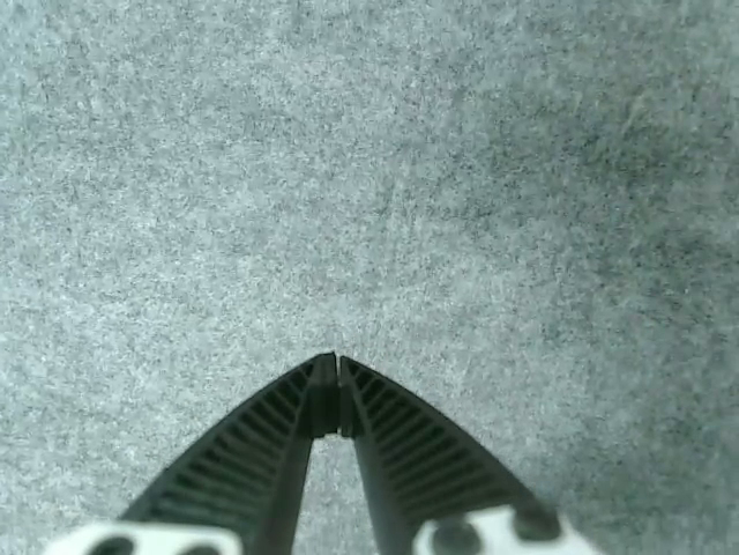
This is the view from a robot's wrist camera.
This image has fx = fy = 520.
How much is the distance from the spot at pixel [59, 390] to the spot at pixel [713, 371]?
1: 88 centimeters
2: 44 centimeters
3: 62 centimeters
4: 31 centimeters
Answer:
4
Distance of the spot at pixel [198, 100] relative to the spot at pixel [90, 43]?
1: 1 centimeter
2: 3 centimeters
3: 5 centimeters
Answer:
3
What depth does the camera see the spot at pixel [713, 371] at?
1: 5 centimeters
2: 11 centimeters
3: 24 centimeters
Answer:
3
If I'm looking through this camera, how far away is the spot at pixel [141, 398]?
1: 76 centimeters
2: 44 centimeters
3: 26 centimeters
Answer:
3
